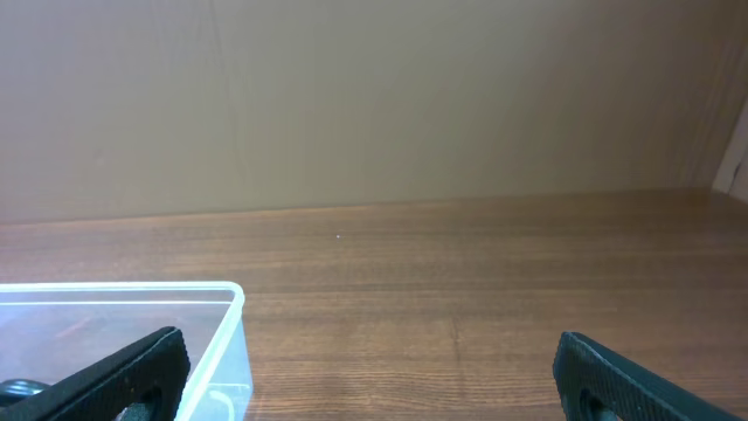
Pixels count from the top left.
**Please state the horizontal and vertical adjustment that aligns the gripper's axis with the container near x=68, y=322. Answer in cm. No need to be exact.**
left by 25 cm, down by 14 cm

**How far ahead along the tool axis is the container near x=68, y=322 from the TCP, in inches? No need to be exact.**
approximately 7 in

